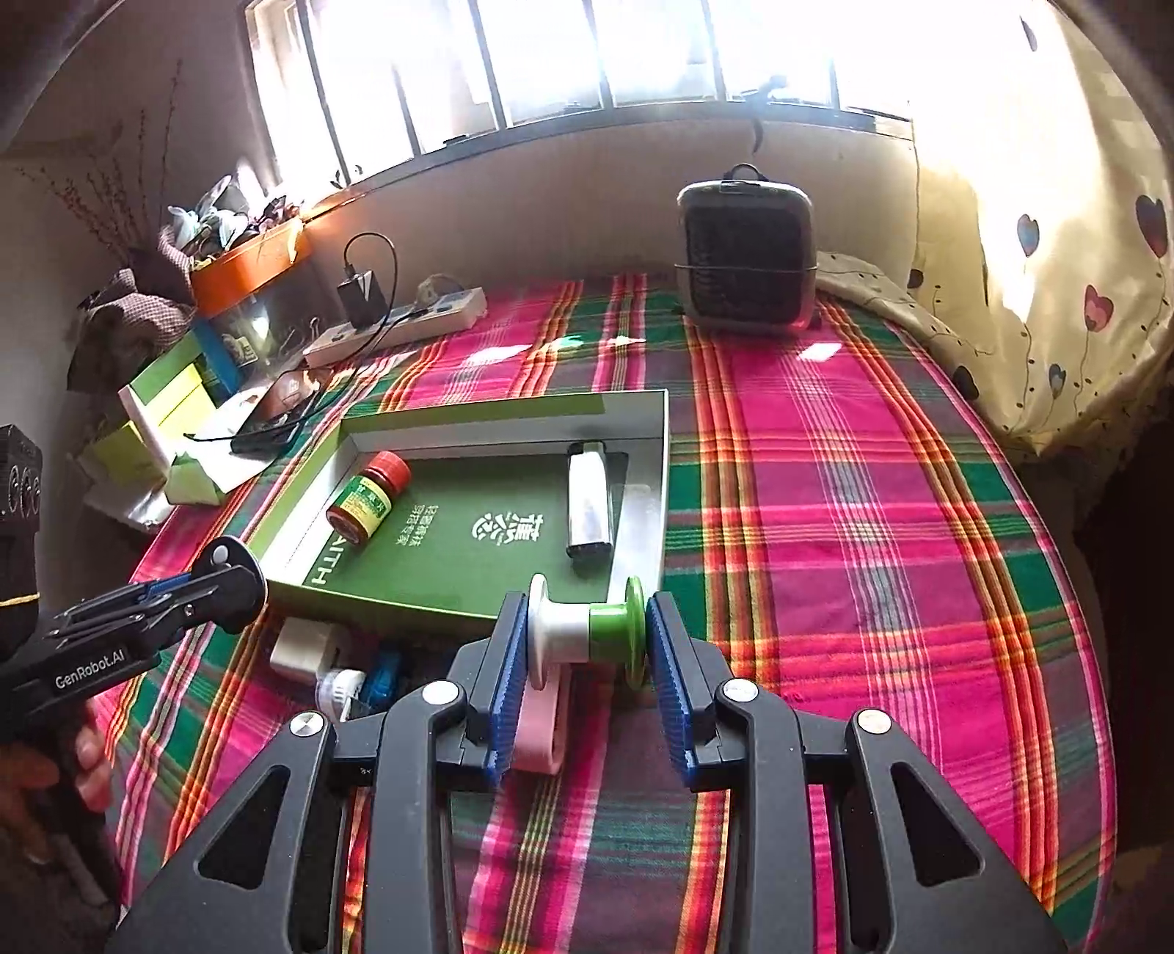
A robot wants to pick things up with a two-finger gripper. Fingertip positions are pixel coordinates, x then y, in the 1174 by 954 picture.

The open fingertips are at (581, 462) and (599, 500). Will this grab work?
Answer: No

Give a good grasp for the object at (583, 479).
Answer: [[555, 505], [630, 495]]

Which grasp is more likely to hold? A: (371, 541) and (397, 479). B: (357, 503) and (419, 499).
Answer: B

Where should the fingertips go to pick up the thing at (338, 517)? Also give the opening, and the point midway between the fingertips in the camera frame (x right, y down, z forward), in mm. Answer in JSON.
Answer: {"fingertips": [[351, 561], [412, 464]], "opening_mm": 83, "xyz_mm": [-126, 11, 264]}

